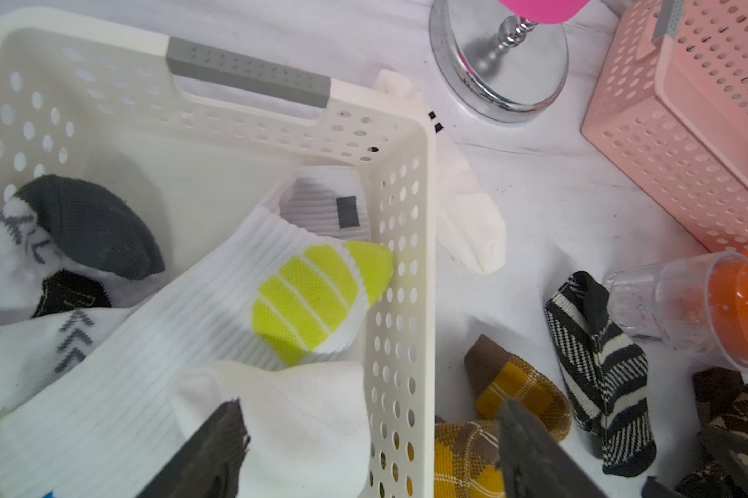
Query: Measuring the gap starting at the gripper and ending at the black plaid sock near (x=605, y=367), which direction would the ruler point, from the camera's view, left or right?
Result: right
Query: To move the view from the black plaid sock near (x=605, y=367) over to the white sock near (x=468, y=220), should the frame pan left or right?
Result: left
